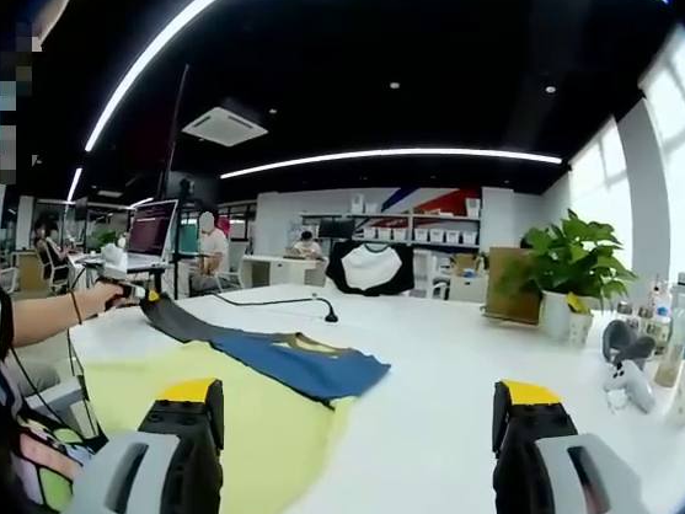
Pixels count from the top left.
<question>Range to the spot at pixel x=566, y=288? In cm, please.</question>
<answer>50.0 centimeters</answer>
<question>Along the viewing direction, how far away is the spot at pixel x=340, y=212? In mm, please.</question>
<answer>5772 millimeters</answer>
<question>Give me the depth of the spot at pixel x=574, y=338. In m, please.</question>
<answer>0.430 meters</answer>
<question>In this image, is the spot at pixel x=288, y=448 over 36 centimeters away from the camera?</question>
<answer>no</answer>
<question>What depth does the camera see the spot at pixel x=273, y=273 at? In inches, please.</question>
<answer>148.7 inches</answer>
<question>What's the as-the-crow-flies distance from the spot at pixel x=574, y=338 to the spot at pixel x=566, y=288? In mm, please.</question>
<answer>142 millimeters</answer>
